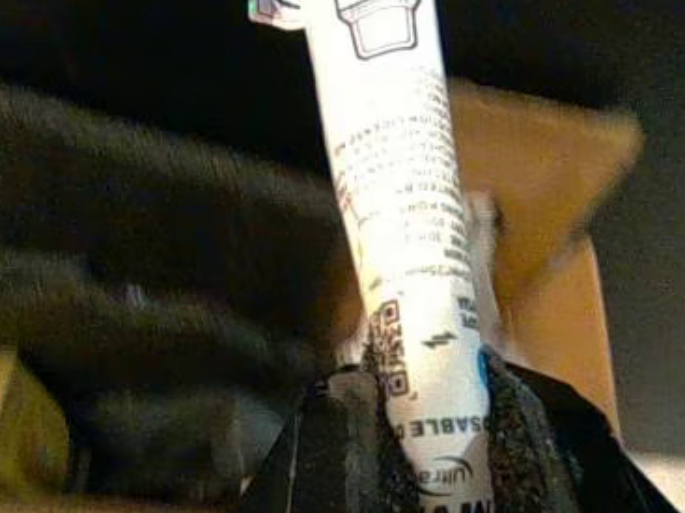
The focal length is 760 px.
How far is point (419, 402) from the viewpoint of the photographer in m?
0.09

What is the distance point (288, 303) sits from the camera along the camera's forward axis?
0.46 meters

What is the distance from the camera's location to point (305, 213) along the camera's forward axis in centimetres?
41.0

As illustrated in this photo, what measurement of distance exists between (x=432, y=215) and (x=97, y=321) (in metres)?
0.31

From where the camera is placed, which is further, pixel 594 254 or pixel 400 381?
pixel 594 254

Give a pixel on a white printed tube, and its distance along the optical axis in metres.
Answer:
(392,157), 0.105 metres

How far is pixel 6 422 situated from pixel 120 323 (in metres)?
0.10

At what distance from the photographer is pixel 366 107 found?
108mm

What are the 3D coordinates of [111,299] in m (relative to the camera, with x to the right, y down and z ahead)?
(-0.115, 0.022, 0.375)

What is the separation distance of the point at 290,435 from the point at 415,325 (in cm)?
2.2

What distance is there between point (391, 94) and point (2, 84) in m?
0.34

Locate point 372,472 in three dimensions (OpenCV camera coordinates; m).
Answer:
(0.003, 0.021, 0.072)

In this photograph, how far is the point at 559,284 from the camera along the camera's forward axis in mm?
452

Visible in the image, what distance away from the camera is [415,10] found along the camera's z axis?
0.11 metres

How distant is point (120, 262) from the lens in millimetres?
454

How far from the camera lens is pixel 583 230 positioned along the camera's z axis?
0.44 metres

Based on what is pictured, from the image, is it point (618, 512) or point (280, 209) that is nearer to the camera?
point (618, 512)

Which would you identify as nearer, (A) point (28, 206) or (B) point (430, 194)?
(B) point (430, 194)
